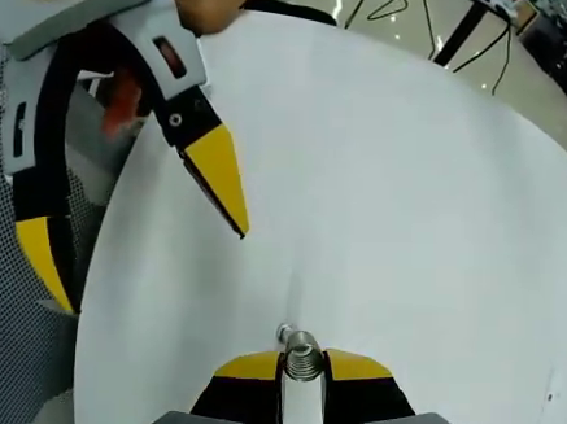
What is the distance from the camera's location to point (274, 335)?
0.190 meters

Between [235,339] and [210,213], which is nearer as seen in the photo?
[235,339]

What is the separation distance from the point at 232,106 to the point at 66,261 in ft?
0.701

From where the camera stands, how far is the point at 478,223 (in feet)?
0.815

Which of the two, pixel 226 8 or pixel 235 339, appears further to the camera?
pixel 226 8

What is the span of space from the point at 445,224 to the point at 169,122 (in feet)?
0.836

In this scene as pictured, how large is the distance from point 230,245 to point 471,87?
441 millimetres

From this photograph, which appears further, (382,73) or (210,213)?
(382,73)

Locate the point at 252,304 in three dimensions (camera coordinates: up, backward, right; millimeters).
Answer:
(-69, -197, -24)

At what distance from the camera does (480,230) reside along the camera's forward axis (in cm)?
24.6

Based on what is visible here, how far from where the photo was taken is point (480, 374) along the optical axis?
189 millimetres

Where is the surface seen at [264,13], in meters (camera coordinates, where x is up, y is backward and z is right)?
(0.300, -0.334, -0.032)

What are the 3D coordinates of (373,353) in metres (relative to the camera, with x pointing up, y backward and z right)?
(-0.113, -0.192, 0.072)

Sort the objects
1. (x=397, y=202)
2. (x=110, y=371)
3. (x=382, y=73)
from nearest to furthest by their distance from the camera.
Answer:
(x=110, y=371), (x=397, y=202), (x=382, y=73)

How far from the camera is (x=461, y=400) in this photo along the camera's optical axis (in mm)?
178

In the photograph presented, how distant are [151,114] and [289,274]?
0.211 m

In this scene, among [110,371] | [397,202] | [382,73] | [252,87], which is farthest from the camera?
[382,73]

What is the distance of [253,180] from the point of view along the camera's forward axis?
0.233 m

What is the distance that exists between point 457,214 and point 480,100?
245mm

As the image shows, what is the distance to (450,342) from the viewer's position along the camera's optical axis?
19.9cm

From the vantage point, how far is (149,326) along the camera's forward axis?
182 mm

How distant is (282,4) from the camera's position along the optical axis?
0.769 m

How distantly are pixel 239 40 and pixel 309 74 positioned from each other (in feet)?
0.352
